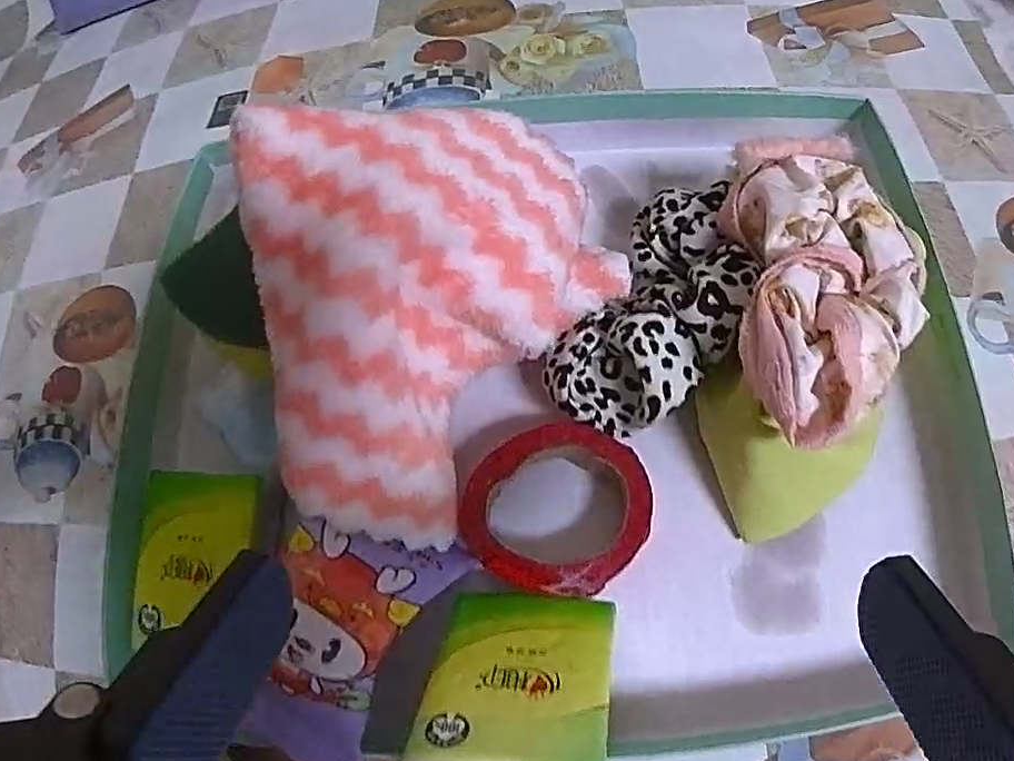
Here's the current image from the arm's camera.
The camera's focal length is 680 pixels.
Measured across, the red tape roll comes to 0.055 m.
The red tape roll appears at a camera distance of 0.192 m.
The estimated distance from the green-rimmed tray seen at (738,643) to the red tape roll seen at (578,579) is 0.058 m.
